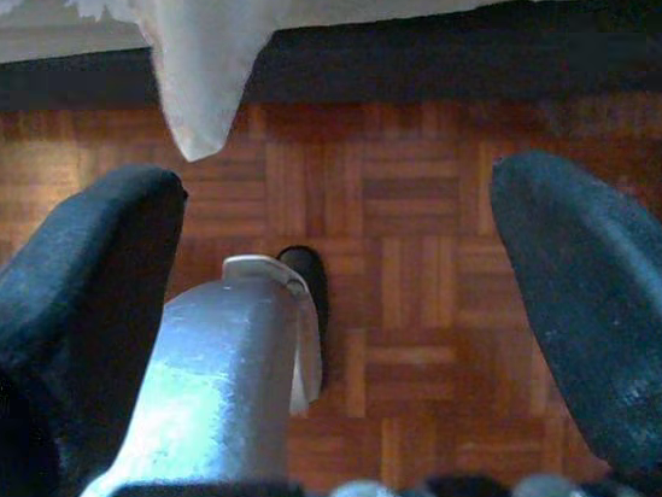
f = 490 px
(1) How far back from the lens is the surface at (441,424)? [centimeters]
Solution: 64.6 cm.
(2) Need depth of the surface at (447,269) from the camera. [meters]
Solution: 0.623 m.
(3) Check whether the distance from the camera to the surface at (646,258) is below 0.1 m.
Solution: Yes.
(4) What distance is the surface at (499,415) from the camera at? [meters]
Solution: 0.644 m.
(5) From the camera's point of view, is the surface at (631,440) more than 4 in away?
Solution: No.
